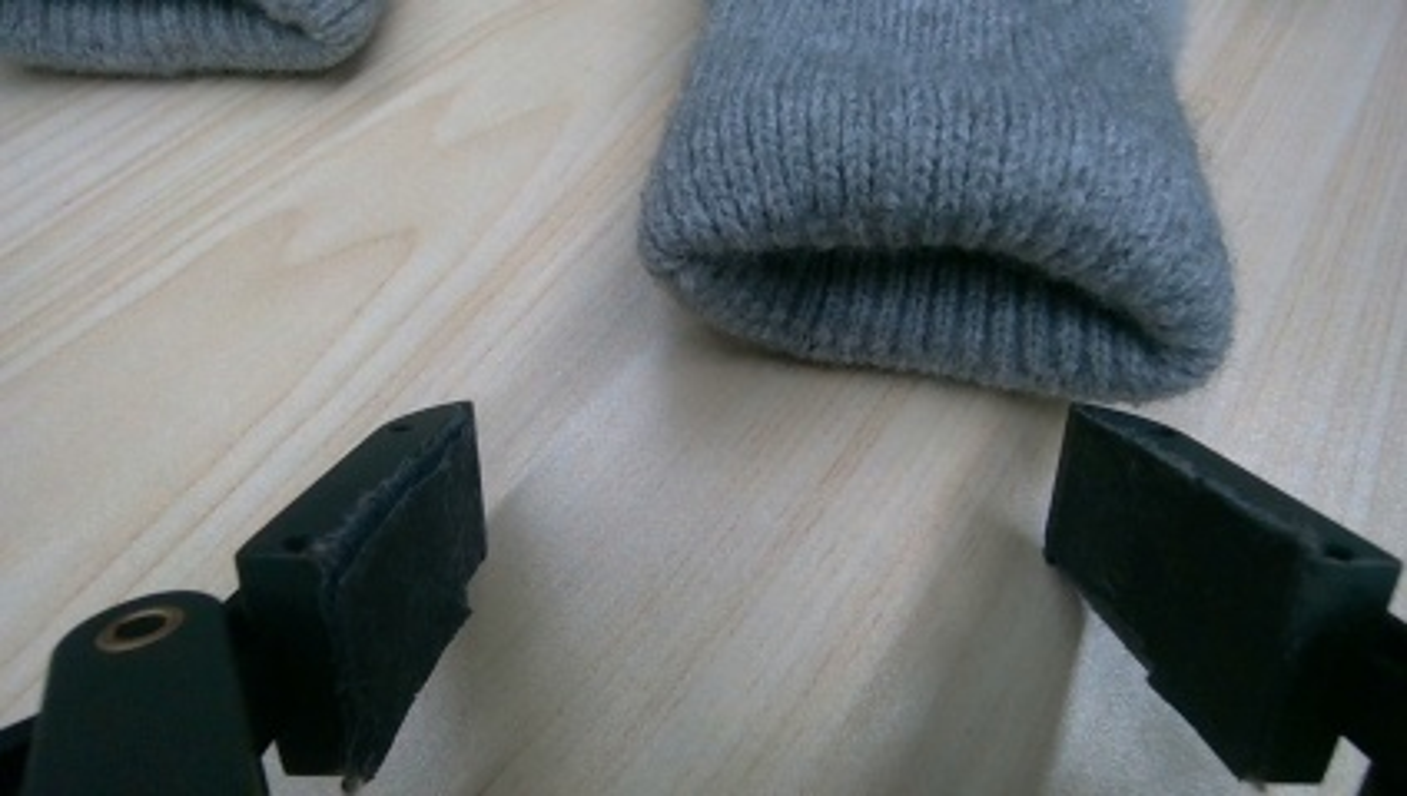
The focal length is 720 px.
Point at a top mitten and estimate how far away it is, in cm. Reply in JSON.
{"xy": [930, 210], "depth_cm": 8.6}
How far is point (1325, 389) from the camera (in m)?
0.118
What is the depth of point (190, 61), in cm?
14.7
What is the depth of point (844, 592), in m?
0.103
